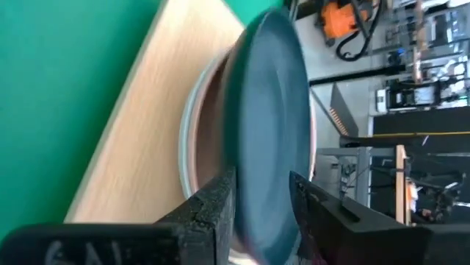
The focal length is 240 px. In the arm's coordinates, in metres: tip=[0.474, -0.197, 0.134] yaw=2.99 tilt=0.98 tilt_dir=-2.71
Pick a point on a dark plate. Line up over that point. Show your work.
Dark plate: pixel (266, 114)
Spot straight below the gripper: (157, 169)
Offset right in the picture ≈ 0.064 m
Offset up in the picture ≈ 0.042 m
Picture right, in the arm's axes = (cos(yaw), sin(yaw)) = (cos(2.99), sin(2.99)) = (-0.989, 0.151)
Picture up, in the arm's axes = (-sin(yaw), cos(yaw)) = (-0.151, -0.989)
Move = offset right · picture right + offset up · picture up = 0.064 · (-0.989, 0.151) + 0.042 · (-0.151, -0.989) = (-0.070, -0.032) m
New position = tip + move = (0.474, -0.197) + (-0.070, -0.032) = (0.404, -0.229) m
Length of the move = √((-0.070)² + (-0.032)²) = 0.077 m
Lined up before moving (within 0.02 m)? 0.077 ≥ 0.02, so no
